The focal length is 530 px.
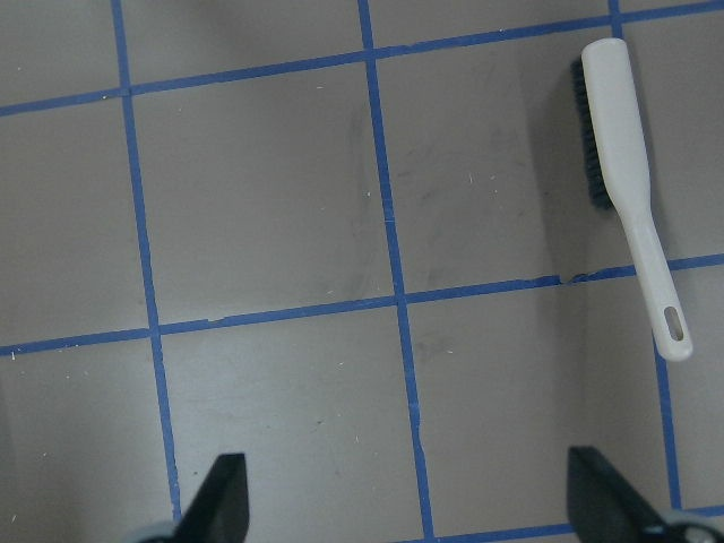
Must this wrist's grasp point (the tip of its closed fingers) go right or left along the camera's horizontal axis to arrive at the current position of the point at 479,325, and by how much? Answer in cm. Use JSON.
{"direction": "right", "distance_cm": 9.9}

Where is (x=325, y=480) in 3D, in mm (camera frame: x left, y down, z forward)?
(37, 202, 513)

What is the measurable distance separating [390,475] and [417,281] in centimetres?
19.1

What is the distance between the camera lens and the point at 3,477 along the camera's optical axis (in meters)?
0.526

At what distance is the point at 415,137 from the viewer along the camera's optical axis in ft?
1.655

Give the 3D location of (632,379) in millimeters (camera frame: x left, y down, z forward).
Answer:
(-257, 101, 501)

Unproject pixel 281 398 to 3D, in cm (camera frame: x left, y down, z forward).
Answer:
(8.0, 12.3, 51.4)

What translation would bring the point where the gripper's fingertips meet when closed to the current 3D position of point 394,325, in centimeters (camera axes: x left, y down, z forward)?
(-1.8, -0.8, 34.8)

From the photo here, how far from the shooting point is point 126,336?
0.519m

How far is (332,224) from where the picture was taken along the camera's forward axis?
0.509 m

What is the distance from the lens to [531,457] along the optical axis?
0.506 m

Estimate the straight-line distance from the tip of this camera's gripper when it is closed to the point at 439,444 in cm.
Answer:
37.0

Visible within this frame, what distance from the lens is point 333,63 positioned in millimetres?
506

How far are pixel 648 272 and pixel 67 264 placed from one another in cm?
53.4

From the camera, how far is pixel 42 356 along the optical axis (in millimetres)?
523

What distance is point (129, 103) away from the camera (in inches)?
20.26

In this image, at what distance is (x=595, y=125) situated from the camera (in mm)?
452

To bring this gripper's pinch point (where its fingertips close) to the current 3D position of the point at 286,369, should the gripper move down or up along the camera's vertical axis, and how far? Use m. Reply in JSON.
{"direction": "down", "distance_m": 0.036}

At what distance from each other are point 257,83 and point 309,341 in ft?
0.839

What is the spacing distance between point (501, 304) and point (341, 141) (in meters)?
0.220

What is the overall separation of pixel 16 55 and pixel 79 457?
40.5 cm

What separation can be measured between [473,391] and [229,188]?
0.309 meters
